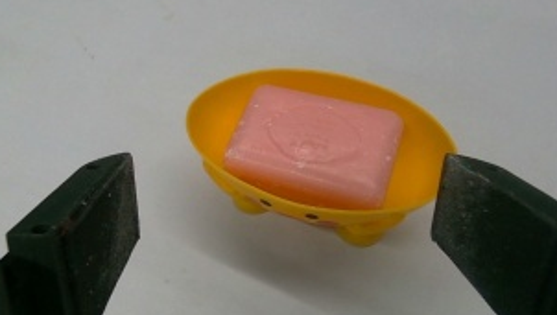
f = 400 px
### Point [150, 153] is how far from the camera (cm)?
Somewhere near 25.6 centimetres.

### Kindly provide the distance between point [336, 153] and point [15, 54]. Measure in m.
About 0.293 metres.

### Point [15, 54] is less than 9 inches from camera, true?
no

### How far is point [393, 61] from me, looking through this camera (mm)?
284 millimetres or so.

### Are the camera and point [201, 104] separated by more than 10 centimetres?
yes

